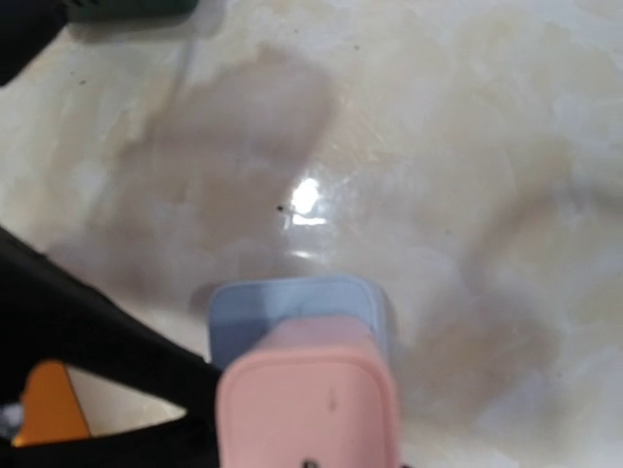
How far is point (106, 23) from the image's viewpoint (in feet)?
0.546

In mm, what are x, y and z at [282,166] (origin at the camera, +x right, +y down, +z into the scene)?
(-7, -21, 152)

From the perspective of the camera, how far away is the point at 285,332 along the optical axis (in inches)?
3.68

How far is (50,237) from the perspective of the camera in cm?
16.3

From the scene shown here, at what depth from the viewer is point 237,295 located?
0.121m

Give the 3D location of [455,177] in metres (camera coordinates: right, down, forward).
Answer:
(0.044, -0.017, 0.144)

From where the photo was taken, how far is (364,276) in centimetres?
14.6

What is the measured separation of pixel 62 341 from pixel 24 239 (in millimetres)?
118

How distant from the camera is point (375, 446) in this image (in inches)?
2.78

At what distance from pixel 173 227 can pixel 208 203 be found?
0.046ft

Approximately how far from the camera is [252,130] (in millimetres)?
154

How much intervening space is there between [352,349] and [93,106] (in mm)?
137

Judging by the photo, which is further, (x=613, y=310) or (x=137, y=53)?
(x=137, y=53)

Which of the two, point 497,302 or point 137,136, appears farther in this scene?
point 137,136

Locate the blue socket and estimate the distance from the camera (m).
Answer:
[292,307], 0.117 m

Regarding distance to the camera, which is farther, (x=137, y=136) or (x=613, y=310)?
(x=137, y=136)

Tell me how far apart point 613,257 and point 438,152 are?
6.2cm

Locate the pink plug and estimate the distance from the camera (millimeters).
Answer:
(307, 409), 72 millimeters

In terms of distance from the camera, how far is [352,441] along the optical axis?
0.071 meters
